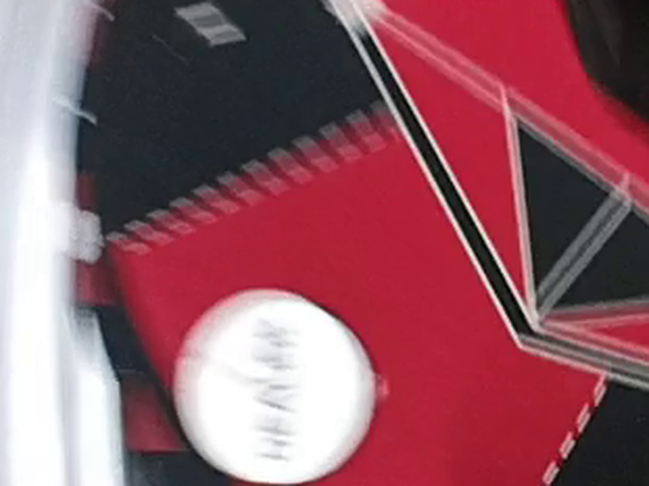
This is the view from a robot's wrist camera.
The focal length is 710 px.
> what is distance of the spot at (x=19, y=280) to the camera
~20.7 cm
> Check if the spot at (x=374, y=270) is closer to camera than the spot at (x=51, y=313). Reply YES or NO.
YES
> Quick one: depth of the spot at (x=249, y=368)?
~17.4 cm
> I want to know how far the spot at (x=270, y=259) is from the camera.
~18.2 cm
